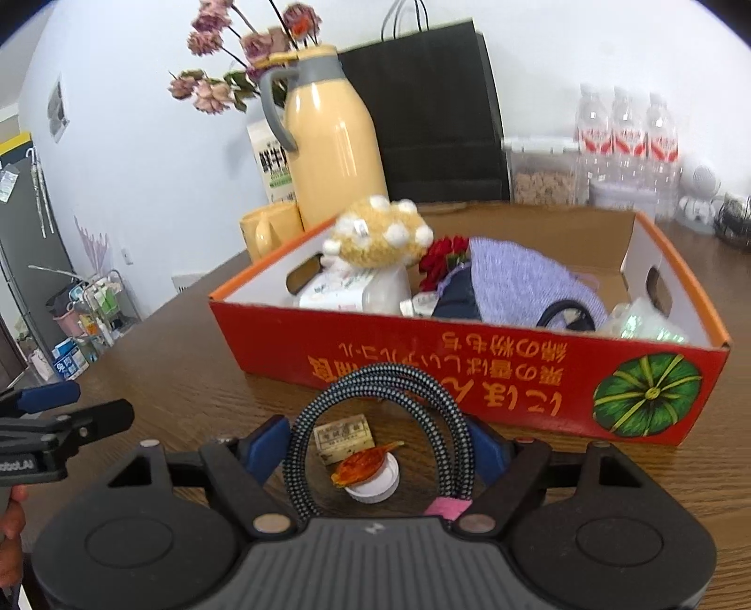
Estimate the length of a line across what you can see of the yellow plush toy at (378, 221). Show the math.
Physical size: about 5.7 cm
Endpoints: (378, 195), (378, 267)
Size in the image = 267 - 195 = 72 px
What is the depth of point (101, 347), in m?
1.542
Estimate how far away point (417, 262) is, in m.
0.307
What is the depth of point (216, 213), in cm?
92.5
